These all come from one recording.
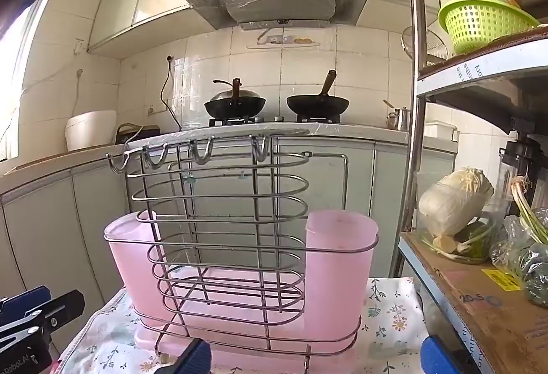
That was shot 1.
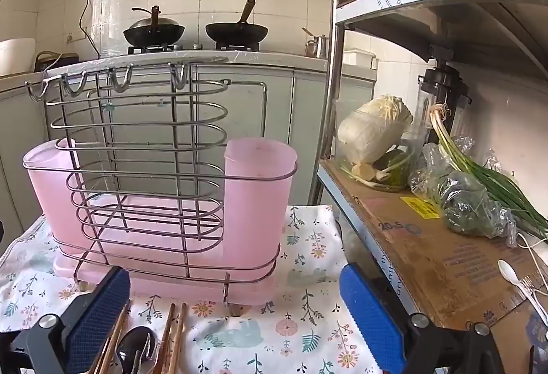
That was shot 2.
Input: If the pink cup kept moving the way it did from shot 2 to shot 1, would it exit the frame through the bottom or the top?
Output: The bottom.
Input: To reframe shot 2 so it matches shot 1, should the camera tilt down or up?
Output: Up.
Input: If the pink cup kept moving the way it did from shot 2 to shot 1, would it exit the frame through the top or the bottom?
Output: The bottom.
